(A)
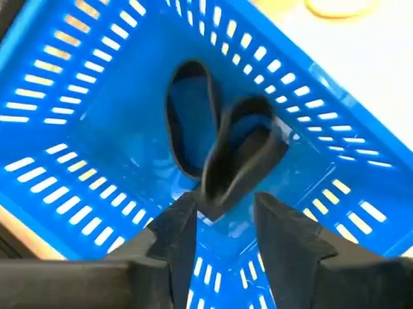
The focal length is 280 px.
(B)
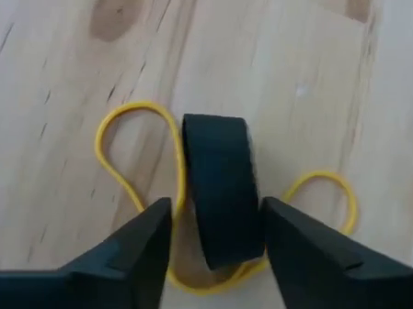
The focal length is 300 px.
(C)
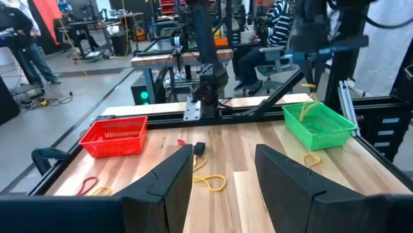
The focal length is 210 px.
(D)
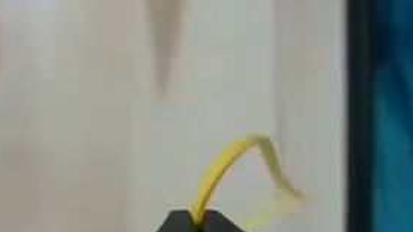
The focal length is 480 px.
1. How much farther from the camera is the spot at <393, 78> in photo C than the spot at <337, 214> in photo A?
1983 mm.
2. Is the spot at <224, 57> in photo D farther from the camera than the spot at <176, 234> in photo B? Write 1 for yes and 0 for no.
1
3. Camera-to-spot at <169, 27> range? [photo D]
Approx. 276 mm.
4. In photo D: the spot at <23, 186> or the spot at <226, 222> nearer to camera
The spot at <226, 222>.
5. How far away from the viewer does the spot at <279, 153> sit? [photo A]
Approx. 137 mm.
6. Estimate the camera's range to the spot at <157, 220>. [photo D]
Approx. 264 mm.
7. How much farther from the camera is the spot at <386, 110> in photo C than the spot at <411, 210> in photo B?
463 mm.
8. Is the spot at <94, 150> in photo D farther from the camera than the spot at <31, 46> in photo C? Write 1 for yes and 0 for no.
0
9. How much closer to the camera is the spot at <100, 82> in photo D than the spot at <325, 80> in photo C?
351 mm.
